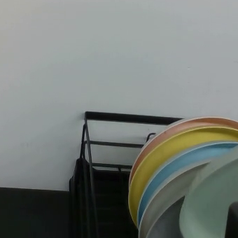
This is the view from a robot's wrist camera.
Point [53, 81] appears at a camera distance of 65.1 centimeters.
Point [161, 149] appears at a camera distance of 52.9 centimeters.
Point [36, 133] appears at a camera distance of 69.4 centimeters.
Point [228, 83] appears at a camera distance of 68.7 centimeters.
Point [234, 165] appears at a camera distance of 41.9 centimeters.
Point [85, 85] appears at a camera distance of 66.2 centimeters.
